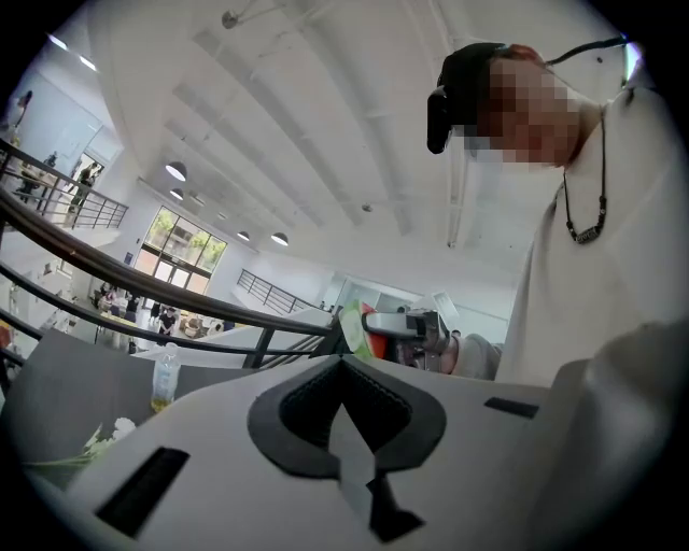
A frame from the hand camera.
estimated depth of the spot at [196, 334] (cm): 480.3
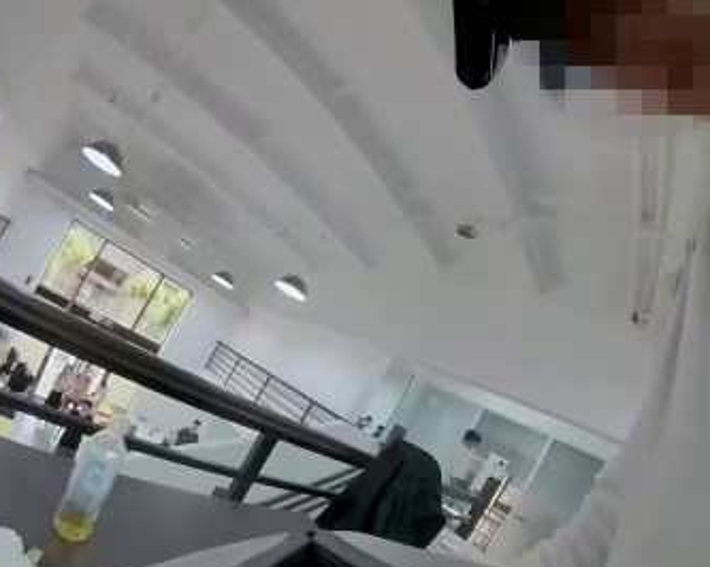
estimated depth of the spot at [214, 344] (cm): 675.6
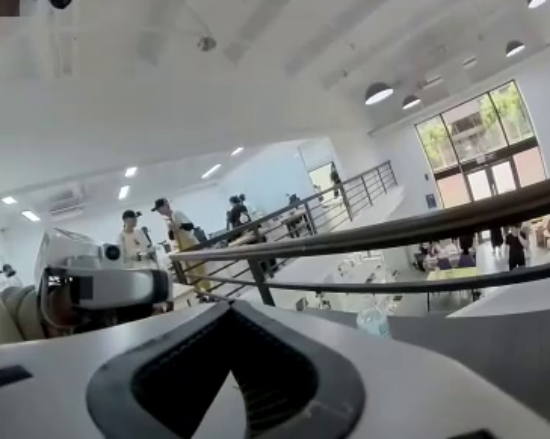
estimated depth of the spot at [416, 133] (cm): 591.9
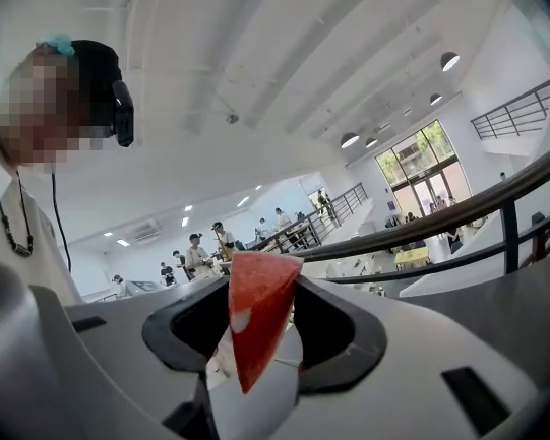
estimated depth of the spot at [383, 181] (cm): 572.2
